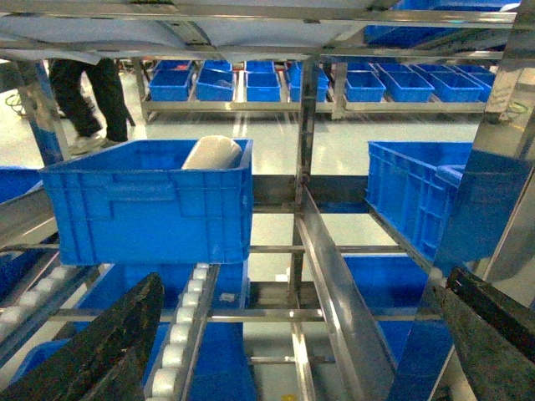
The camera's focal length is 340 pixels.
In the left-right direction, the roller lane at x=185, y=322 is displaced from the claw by 12.7 centimeters left.
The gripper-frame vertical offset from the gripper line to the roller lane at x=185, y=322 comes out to 28.5 centimeters down.
